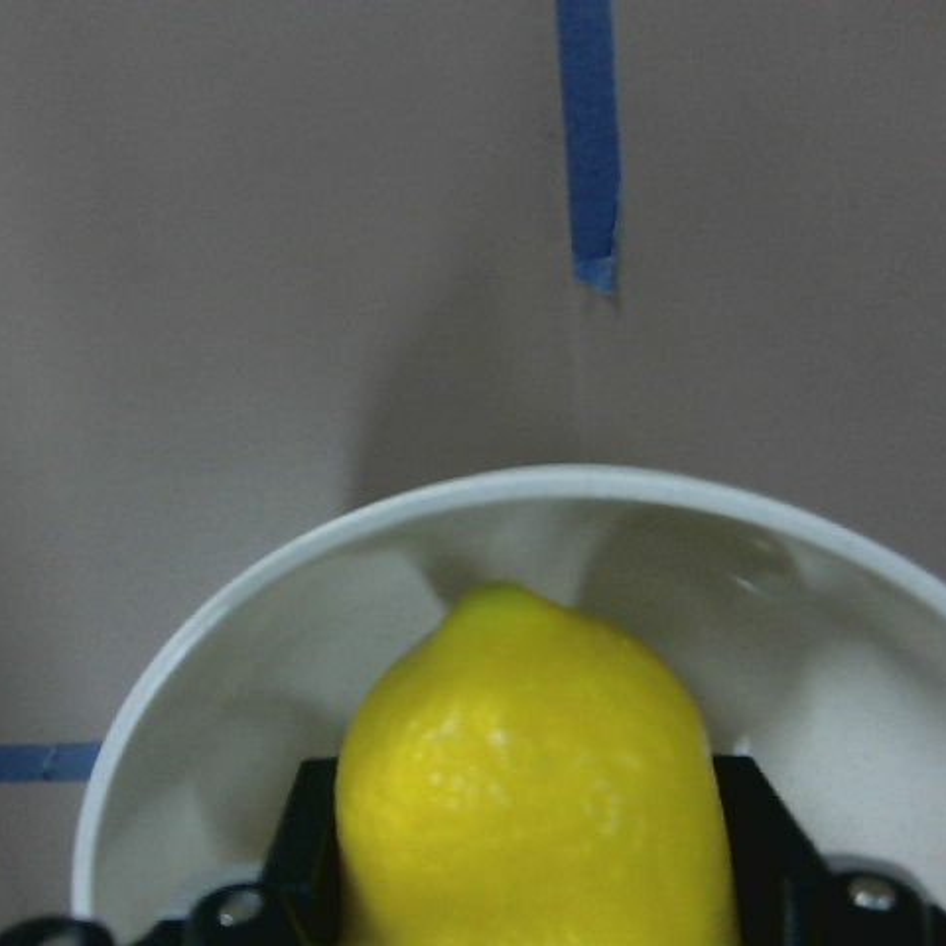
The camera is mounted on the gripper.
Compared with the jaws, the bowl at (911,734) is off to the right.
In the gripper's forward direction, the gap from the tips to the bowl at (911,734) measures 20 mm.
